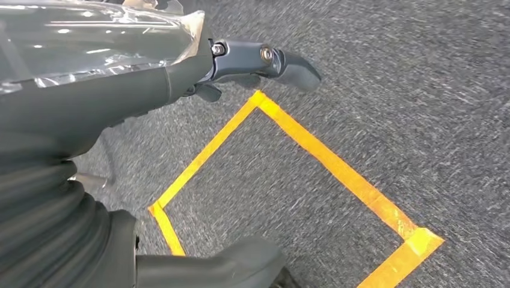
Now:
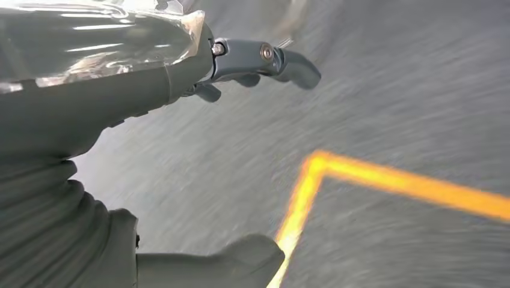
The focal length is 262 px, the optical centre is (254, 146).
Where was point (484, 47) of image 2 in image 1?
[493, 16]
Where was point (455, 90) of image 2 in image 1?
[455, 64]
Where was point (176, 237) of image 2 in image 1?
[177, 203]
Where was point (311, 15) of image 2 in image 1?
out of view
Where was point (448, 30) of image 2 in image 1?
out of view
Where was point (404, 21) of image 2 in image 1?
out of view
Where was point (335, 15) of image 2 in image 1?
out of view
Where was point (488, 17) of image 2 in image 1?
out of view
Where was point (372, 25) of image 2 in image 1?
out of view
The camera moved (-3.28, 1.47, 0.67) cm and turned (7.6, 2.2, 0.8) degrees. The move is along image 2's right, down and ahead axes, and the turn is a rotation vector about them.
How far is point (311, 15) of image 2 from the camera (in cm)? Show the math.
Same point in image 1: out of view, so can't triangulate
Depth by eye ≈ 61.6 cm
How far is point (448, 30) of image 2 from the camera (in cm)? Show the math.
Same point in image 1: out of view, so can't triangulate
Depth by eye ≈ 45.8 cm
